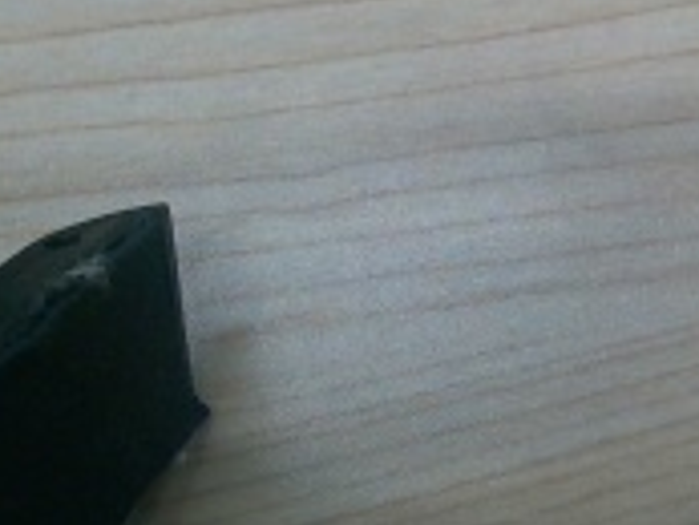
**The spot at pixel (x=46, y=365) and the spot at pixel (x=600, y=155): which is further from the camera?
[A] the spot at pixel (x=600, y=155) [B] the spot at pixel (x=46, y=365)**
[A] the spot at pixel (x=600, y=155)

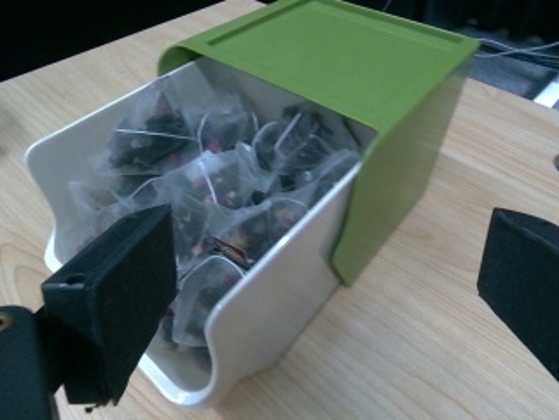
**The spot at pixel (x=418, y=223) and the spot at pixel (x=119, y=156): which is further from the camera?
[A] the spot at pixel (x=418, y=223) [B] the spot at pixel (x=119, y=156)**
[A] the spot at pixel (x=418, y=223)

